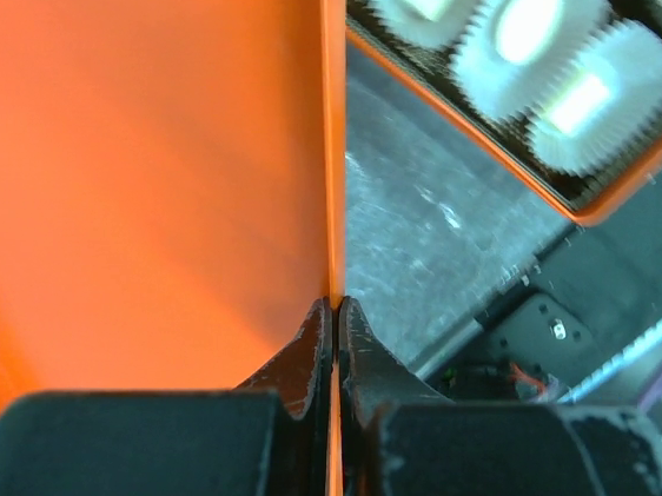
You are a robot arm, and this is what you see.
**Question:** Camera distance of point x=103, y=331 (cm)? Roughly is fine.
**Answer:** Approximately 20 cm.

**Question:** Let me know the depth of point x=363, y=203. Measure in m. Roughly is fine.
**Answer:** Approximately 0.32 m.

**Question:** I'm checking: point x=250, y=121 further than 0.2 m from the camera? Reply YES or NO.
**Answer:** NO.

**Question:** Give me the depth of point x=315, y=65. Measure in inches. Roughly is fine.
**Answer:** Approximately 5 in.

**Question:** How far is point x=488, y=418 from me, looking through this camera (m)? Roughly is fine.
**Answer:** Approximately 0.03 m.

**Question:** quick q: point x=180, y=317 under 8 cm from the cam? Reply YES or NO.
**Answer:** NO.

